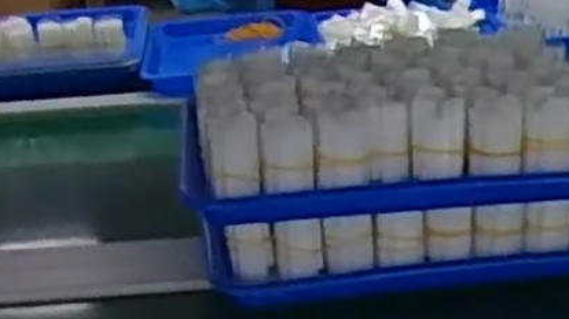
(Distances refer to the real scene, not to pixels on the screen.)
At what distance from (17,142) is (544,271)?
30.25 inches

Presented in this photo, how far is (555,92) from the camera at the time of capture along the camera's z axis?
678 millimetres

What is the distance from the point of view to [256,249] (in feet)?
2.393

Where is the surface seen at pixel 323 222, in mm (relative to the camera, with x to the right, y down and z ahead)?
(29, 46, 718)

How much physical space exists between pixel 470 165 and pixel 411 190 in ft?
0.146

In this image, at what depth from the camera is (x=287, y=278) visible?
28.71 inches

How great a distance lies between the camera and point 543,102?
2.202 feet

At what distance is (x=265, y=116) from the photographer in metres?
0.672

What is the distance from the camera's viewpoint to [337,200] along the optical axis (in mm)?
684

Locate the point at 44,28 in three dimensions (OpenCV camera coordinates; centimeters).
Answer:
(-30.7, -16.8, 123.5)

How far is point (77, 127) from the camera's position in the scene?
4.204ft

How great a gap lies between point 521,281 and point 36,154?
750mm

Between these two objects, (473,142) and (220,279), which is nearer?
(473,142)

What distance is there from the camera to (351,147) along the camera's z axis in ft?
2.201

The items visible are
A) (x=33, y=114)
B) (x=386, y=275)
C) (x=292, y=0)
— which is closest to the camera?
(x=386, y=275)

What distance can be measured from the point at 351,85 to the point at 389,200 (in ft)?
0.308

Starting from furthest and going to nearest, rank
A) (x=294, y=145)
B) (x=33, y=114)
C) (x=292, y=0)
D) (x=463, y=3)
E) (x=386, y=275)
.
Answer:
1. (x=292, y=0)
2. (x=463, y=3)
3. (x=33, y=114)
4. (x=386, y=275)
5. (x=294, y=145)

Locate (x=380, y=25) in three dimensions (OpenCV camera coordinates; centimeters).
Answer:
(12.6, -17.8, 130.0)

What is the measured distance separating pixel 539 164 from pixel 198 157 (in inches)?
9.44

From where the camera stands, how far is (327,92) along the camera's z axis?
714 millimetres

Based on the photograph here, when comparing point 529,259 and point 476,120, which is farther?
point 529,259

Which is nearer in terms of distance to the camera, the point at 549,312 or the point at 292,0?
the point at 549,312

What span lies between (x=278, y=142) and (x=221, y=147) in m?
0.040
